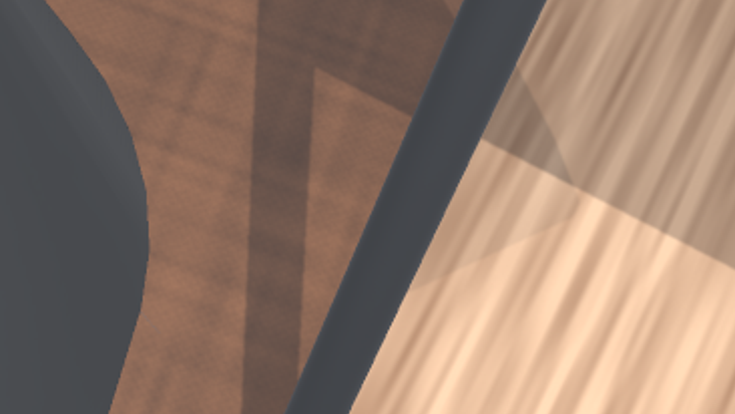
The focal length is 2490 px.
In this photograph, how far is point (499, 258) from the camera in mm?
554

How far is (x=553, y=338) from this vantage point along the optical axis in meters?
0.546

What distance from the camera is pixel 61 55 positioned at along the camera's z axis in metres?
0.259

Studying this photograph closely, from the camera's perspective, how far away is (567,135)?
22.73 inches

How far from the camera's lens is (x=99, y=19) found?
0.580 metres

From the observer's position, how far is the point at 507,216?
0.561 m

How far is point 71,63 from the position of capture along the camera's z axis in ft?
0.861
